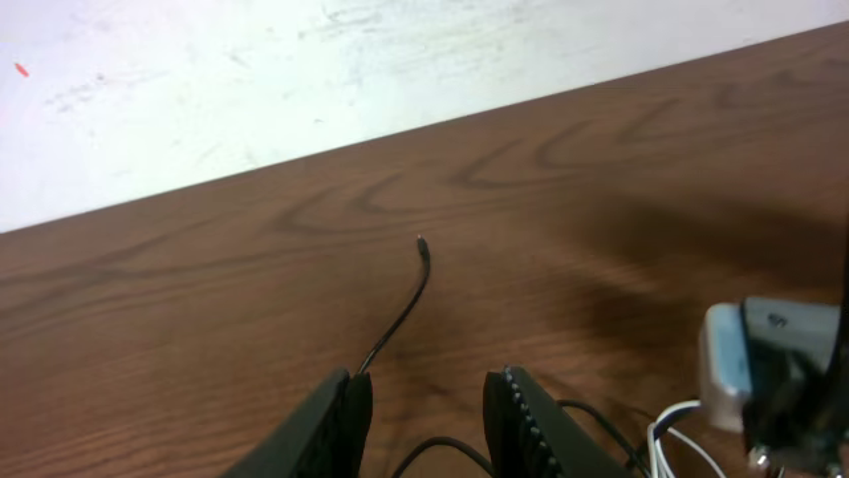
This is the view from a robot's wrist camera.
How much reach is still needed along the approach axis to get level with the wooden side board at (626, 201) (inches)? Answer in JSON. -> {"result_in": 13.6}
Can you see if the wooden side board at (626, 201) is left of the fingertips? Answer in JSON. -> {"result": false}
